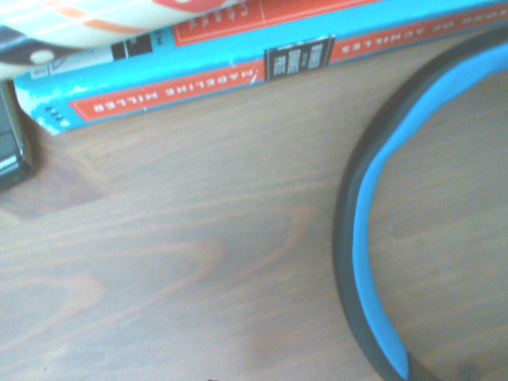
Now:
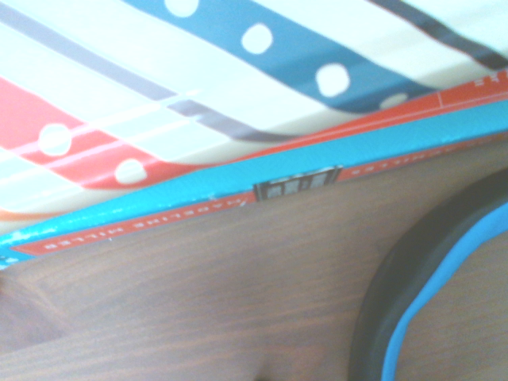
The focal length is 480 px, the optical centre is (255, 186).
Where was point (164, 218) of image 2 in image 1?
[191, 86]
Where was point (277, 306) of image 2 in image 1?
[280, 173]
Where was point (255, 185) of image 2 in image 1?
[265, 50]
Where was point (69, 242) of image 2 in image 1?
[114, 105]
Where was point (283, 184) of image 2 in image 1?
[287, 53]
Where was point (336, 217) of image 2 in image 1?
[329, 100]
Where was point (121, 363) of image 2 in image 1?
[152, 219]
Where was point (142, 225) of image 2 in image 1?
[173, 92]
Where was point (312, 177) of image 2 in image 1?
[310, 47]
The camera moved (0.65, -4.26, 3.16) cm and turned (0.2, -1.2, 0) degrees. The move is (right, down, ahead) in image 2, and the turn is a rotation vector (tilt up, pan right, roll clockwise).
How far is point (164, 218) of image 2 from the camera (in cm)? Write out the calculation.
In image 1: (191, 86)
Lens distortion: small
Corrected for the turn = (191, 86) rotated by (-0.2, 1.2, 0) degrees = (201, 88)
Parallax in y = 88 - 218 = -130 px
Pixels from centre = 88 - 186 = -98 px
Depth = (focal length * move down - pixels from centre * move ahead) / parallax = (480 * (-4.26) - (-98) * 3.16) / (-130) = (-2044.8 - (-309.68)) / (-130) = -1735.12 / (-130) = 13.3 cm
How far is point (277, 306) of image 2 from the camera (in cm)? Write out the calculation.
In image 1: (280, 173)
Lens distortion: small
Corrected for the turn = (280, 173) rotated by (-0.2, 1.2, 0) degrees = (290, 175)
Parallax in y = 175 - 306 = -131 px
Pixels from centre = 175 - 186 = -11 px
Depth = (focal length * move down - pixels from centre * move ahead) / parallax = (480 * (-4.26) - (-11) * 3.16) / (-131) = (-2044.8 - (-34.76)) / (-131) = -2010.04 / (-131) = 15.3 cm
